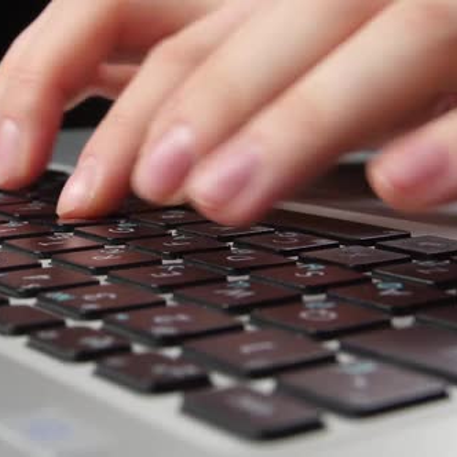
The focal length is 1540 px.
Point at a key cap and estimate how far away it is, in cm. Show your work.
Position in the image: (361, 387)
Edges: (278, 384), (445, 391)
Size in the image = √((445 - 278)² + (391 - 384)²) = 167 px
Physical size ≈ 1.8 cm
Depth = focal length · physical size / size in the image = 1540 · 1.8 / 167 = 16.6 cm
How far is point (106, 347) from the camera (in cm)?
18.1
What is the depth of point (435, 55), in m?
0.227
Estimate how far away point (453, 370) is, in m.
0.171
